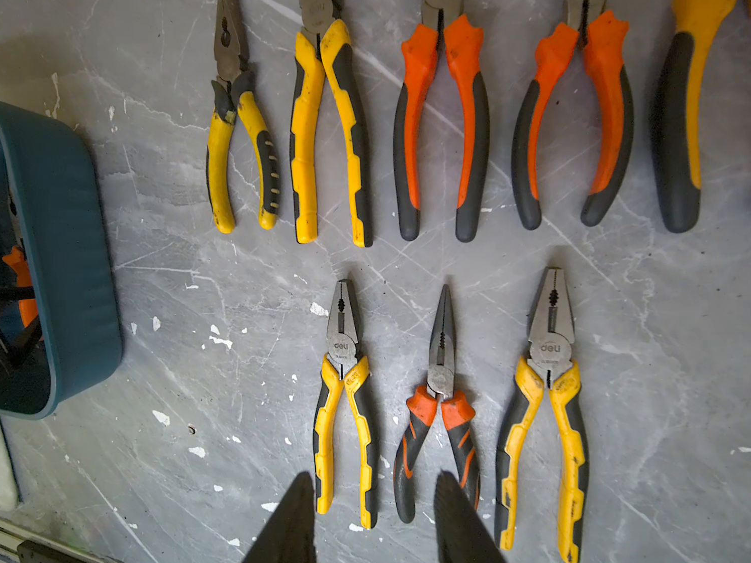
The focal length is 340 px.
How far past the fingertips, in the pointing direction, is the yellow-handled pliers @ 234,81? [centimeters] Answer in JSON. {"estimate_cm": 20.4}
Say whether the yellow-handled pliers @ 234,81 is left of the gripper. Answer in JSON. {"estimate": true}
